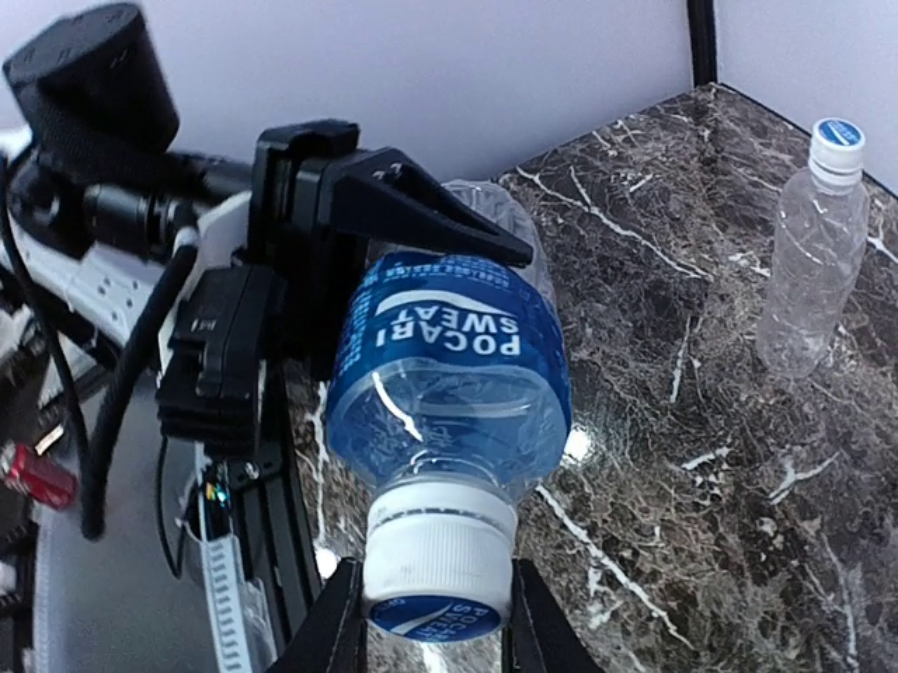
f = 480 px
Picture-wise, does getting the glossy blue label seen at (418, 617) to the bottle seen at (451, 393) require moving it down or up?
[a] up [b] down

[a] up

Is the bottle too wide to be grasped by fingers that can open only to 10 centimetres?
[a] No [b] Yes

[a] No

